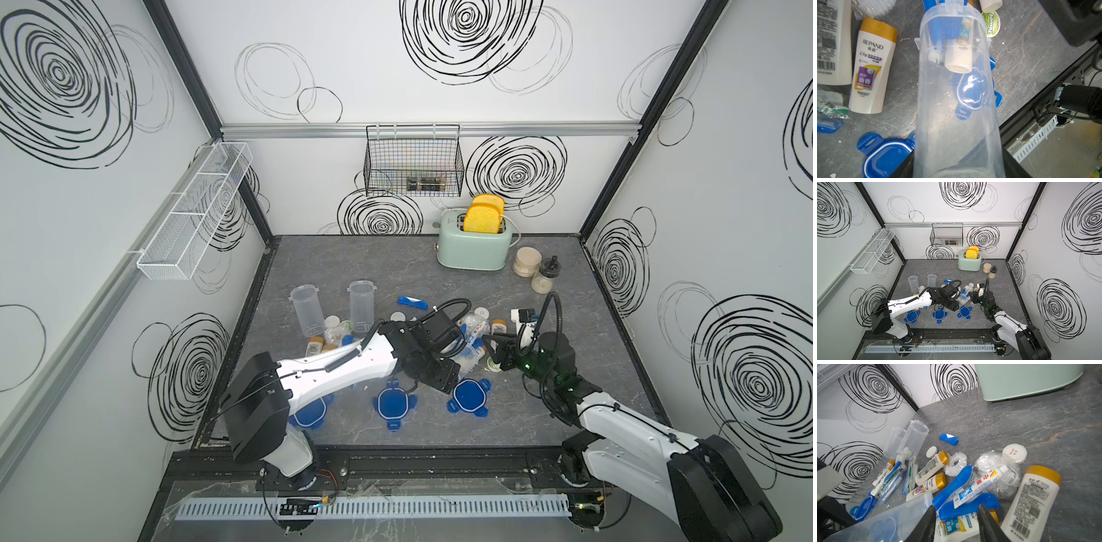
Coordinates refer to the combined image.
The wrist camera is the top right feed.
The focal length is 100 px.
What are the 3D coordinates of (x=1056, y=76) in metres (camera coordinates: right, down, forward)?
(0.276, -0.037, 0.279)

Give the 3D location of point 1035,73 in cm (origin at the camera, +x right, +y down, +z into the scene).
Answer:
(19.7, -4.0, 25.3)

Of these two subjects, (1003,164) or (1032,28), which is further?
(1032,28)

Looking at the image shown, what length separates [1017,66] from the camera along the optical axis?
233 mm

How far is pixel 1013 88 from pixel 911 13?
24.8cm

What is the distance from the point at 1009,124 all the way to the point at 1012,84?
0.093 m

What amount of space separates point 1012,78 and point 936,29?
8.17 inches

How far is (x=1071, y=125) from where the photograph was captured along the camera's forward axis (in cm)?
32.8

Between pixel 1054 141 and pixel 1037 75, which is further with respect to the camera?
pixel 1054 141

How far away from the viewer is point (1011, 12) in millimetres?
209

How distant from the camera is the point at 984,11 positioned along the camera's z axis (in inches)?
7.03

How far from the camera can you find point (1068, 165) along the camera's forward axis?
1.182ft

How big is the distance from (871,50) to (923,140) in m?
0.134

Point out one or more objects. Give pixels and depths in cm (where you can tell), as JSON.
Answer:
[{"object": "clear container", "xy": [955, 115]}, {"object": "green Towel tin", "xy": [991, 24], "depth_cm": 19.3}, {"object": "cream mini bottle", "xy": [959, 58]}, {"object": "blue toothbrush case", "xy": [949, 29], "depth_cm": 8.5}, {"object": "REPAND bottle", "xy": [870, 72], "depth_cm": 13.1}]

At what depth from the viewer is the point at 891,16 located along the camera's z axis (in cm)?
14.9

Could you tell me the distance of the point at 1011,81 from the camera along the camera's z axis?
0.770ft

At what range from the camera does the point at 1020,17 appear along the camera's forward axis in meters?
0.216

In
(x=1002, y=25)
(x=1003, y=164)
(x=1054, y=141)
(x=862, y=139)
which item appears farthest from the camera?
(x=1054, y=141)
